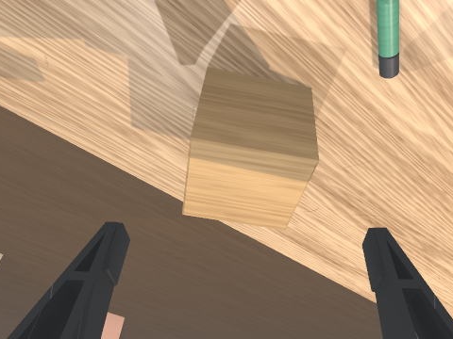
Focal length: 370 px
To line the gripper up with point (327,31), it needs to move 3.1 cm right.
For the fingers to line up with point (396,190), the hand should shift 8.6 cm right.
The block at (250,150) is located 3.0 cm from the end effector's fingertips.
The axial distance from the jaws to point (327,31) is 7.0 cm.
